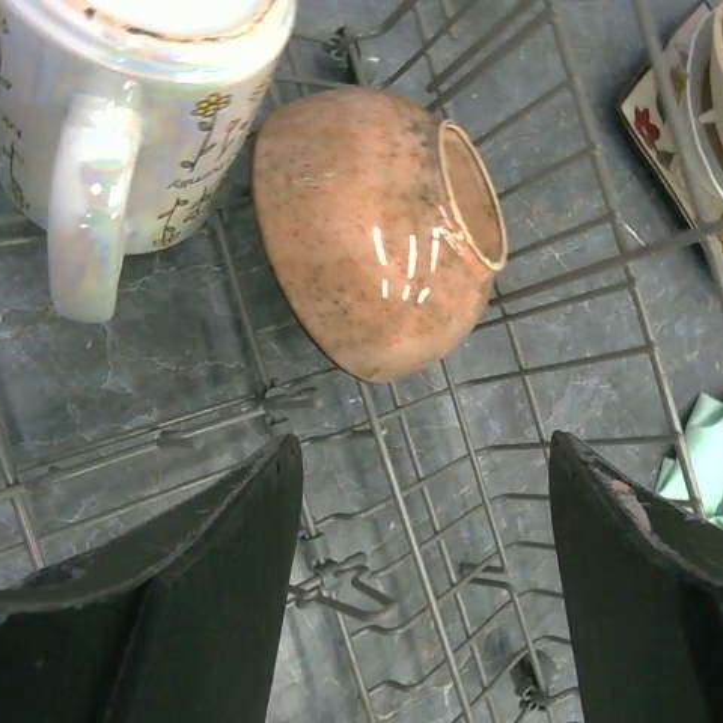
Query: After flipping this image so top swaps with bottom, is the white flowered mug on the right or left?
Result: Left.
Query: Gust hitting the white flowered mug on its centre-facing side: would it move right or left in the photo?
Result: Left.
